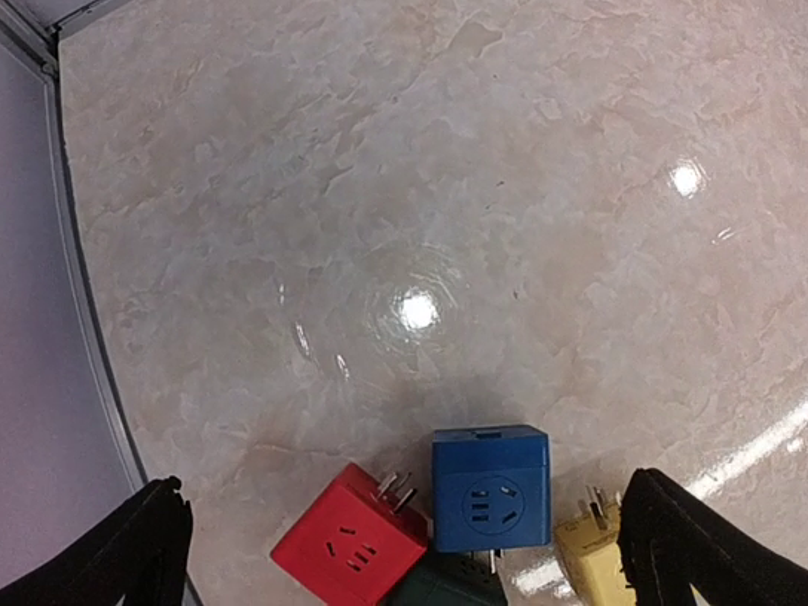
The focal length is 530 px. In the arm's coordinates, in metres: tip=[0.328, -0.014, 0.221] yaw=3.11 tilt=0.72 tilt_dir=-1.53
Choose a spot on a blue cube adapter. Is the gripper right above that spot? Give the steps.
Blue cube adapter: pixel (490, 487)
Going straight down, the gripper lands at: (424, 428)
Error right in the image ≈ 0.033 m
Error up in the image ≈ -0.027 m
Image right, in the arm's axes = (cos(yaw), sin(yaw)) = (cos(3.11), sin(3.11)) = (-1.000, 0.032)
Image up, in the arm's axes = (-sin(yaw), cos(yaw)) = (-0.032, -1.000)
Move = error right × image right + error up × image up = 0.033 × (-1.000, 0.032) + (-0.027) × (-0.032, -1.000) = (-0.032, 0.028) m
New position = tip + move = (0.328, -0.014) + (-0.032, 0.028) = (0.296, 0.014) m
Length of the move = √((-0.032)² + 0.028²) = 0.043 m
Lined up (within 0.02 m)? 0.043 ≥ 0.02, so no
